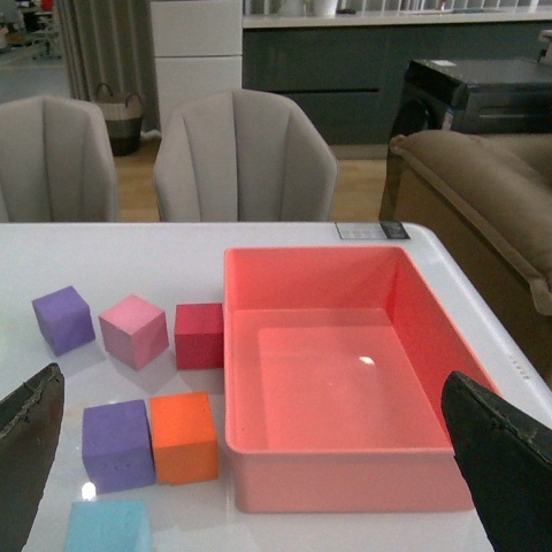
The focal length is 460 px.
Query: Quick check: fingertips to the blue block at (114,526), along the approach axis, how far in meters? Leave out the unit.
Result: 0.134
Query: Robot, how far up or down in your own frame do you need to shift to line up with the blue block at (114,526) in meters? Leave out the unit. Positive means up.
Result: -0.271
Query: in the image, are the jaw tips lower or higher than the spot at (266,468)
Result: higher
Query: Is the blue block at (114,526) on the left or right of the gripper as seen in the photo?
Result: left
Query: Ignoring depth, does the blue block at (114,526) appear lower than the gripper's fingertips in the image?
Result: yes
